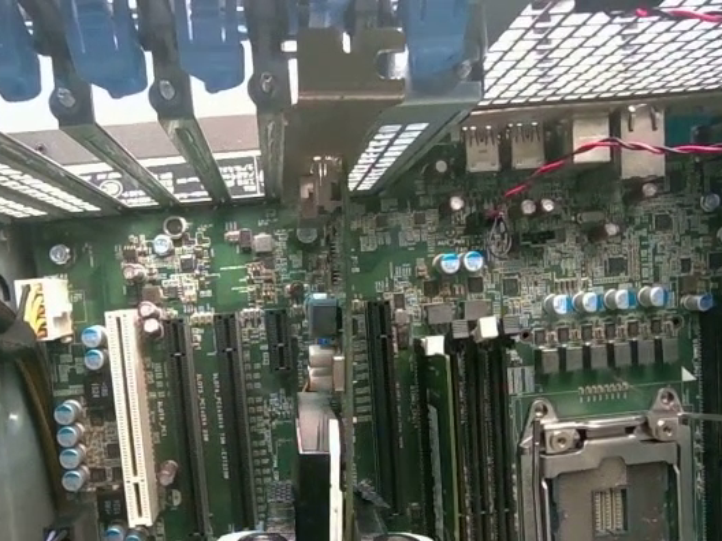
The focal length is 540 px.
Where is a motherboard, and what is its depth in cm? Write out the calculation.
Pixel: (502, 347)
Edges: (70, 338), (702, 393)
Apparent size = sqrt((702 - 70)^2 + (393 - 338)^2) = 634 px
True size: about 26.9 cm
Depth = focal length * true size / apparent size = 540 * 26.9 / 634 = 22.9 cm
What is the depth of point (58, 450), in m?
0.220
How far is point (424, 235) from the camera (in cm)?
22.1
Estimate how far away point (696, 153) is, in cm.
22.3
